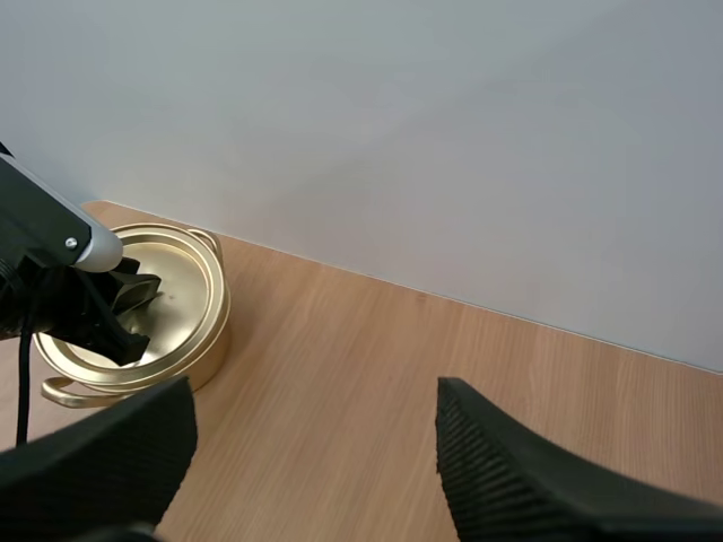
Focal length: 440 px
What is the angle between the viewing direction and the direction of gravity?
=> 41°.
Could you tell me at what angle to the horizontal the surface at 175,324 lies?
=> 10°.
